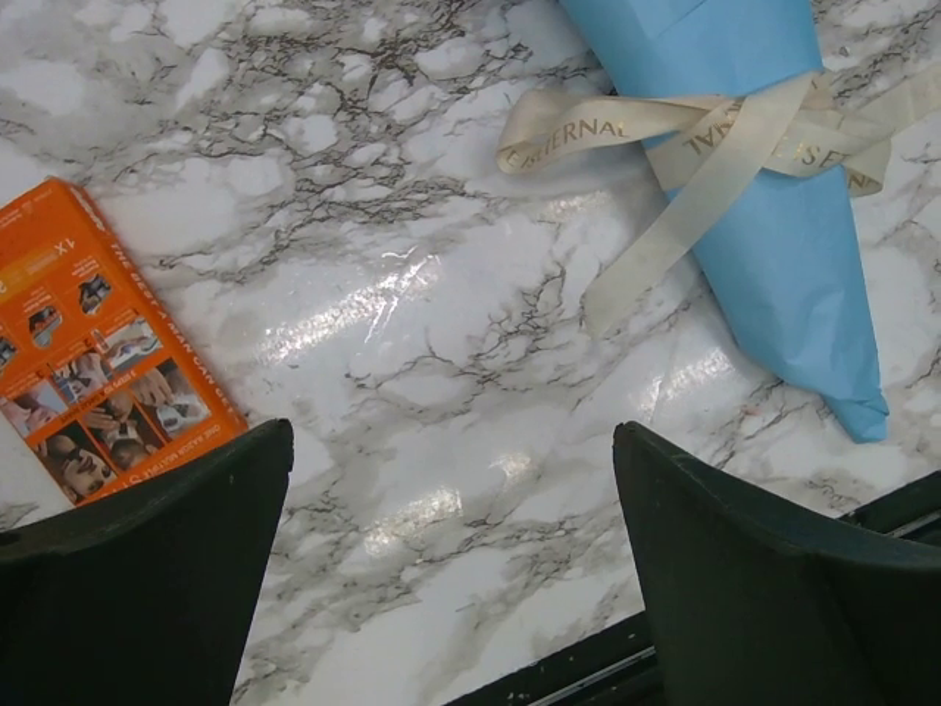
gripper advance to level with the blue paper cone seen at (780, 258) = 6.3 in.
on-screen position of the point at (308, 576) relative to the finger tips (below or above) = Below.
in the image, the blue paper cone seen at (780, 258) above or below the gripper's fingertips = Above.
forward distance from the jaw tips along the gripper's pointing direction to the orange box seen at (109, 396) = 4.3 in.
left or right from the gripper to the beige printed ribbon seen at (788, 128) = Right.
